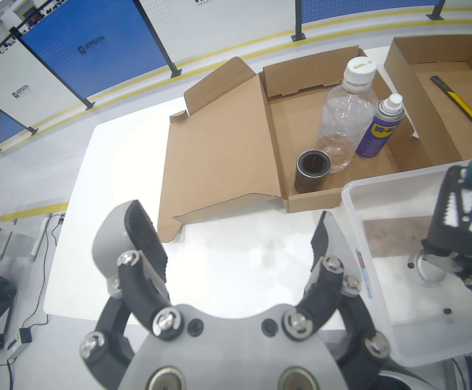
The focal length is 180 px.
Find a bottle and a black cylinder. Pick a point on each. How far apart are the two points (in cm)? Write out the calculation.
Bottle: pixel (349, 106), depth ≈ 20.5 cm
Black cylinder: pixel (313, 164), depth ≈ 28.4 cm
Gap across the image ≈ 5.5 cm
Depth gap = 28.4 - 20.5 = 7.9 cm
Distance = √(gap across the image² + depth gap²) = √(5.5² + 7.9²) = 9.6 cm
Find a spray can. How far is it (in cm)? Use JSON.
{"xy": [391, 113], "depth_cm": 23.2}
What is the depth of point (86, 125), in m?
2.373
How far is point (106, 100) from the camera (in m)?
2.461
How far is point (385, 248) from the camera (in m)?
0.260
